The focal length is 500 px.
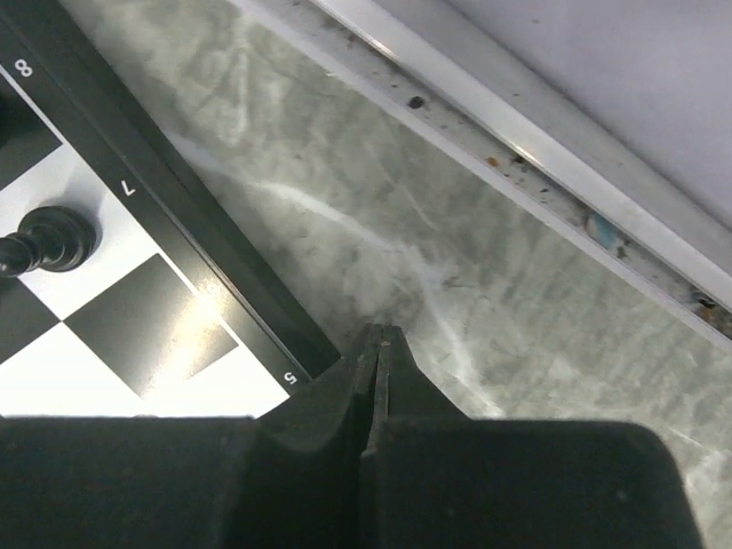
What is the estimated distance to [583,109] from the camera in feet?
0.552

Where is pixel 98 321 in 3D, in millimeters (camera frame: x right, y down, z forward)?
(-76, 13, 146)

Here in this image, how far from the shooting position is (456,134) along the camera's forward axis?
0.517 ft

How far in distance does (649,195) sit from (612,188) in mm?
28

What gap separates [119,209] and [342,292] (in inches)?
2.51

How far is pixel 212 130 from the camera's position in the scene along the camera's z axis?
0.134m

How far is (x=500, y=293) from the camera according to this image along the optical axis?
15.0 centimetres

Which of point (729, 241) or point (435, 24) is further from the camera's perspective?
point (729, 241)

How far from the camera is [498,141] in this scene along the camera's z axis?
160 millimetres

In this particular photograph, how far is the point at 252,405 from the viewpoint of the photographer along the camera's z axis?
0.153 meters

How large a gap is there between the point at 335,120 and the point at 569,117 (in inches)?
3.49

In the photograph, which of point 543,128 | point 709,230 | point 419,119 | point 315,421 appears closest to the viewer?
point 315,421

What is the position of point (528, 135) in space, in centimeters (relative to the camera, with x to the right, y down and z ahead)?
(5.2, -4.4, 15.5)

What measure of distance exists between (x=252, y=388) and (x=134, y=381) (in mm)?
35

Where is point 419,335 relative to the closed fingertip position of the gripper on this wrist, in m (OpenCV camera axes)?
(0.012, 0.001, 0.004)

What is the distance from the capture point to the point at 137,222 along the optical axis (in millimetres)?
136

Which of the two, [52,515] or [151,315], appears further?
[151,315]

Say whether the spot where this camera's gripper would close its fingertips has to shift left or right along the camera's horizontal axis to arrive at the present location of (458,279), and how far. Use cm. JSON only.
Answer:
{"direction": "right", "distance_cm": 2.3}

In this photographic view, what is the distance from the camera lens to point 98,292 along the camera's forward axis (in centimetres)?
14.3

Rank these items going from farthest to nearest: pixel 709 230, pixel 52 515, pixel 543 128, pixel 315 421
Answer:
pixel 709 230
pixel 543 128
pixel 315 421
pixel 52 515

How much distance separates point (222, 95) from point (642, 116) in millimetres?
134

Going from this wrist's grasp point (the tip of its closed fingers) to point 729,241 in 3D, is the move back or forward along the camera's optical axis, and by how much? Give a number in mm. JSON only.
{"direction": "forward", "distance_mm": 34}

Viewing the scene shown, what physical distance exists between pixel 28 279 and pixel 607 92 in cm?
18.6

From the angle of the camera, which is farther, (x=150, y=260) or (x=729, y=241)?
(x=729, y=241)

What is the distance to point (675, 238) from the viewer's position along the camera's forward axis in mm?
163

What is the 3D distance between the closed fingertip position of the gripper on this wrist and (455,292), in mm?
26

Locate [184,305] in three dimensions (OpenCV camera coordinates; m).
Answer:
(-0.051, 0.009, 0.144)
